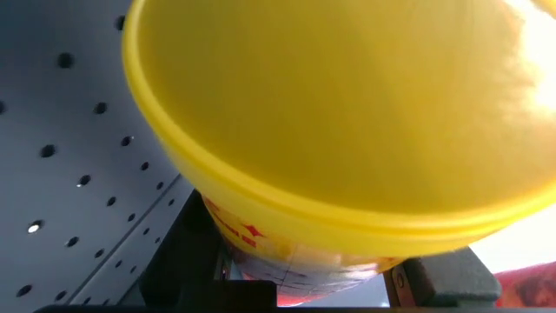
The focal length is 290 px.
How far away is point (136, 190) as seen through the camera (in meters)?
0.163

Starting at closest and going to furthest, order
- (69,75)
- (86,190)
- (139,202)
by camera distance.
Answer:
1. (69,75)
2. (86,190)
3. (139,202)

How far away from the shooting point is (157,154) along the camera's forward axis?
0.541ft

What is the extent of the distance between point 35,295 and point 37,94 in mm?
97

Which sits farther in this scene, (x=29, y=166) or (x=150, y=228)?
(x=150, y=228)

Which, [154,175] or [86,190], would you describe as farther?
[154,175]

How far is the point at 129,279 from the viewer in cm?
20.0

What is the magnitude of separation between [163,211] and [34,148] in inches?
4.14

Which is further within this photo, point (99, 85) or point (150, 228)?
point (150, 228)

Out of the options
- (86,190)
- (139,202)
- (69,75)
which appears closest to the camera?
(69,75)

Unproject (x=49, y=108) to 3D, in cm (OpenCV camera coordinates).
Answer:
(-7.9, -1.8, 10.1)

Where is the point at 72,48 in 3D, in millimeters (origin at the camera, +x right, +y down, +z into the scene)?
(-70, -38, 98)

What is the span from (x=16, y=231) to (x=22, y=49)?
6.9 centimetres

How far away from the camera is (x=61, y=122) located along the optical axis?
106 mm

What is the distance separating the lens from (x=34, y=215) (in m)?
0.114

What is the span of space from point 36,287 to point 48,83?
0.317ft

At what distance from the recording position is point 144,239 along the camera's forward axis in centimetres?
19.3

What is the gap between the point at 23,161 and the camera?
101mm

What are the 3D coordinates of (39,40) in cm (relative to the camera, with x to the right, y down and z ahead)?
(-7.3, -3.6, 8.8)

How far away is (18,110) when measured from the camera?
0.303 feet

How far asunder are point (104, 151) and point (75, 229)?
40 mm

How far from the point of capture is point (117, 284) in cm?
19.0

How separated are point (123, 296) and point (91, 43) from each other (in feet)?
0.580
